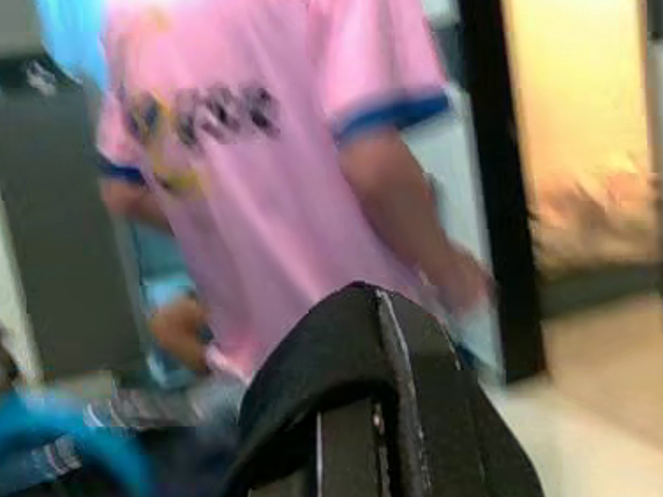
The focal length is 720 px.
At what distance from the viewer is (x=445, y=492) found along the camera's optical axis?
0.066m

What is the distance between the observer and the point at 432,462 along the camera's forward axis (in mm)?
68

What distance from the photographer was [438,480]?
67 millimetres

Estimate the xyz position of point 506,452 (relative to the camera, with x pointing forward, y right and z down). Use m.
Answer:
(0.074, 0.018, 0.021)

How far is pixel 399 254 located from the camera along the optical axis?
2.711 feet

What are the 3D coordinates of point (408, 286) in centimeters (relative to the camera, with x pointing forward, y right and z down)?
(84.5, 9.0, 4.3)

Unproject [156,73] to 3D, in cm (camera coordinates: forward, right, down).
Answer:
(84.7, -21.1, -21.2)

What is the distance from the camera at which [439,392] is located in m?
0.076

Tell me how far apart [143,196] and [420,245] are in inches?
15.43

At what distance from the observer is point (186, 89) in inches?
32.73

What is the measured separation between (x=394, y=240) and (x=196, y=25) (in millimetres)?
336

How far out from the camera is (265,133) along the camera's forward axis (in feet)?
2.658

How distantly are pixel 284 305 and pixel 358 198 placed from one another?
0.159 m

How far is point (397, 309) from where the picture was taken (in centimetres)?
9.1

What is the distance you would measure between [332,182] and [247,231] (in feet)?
0.386

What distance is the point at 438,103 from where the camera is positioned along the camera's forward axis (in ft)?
2.620

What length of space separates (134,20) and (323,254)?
0.370 meters
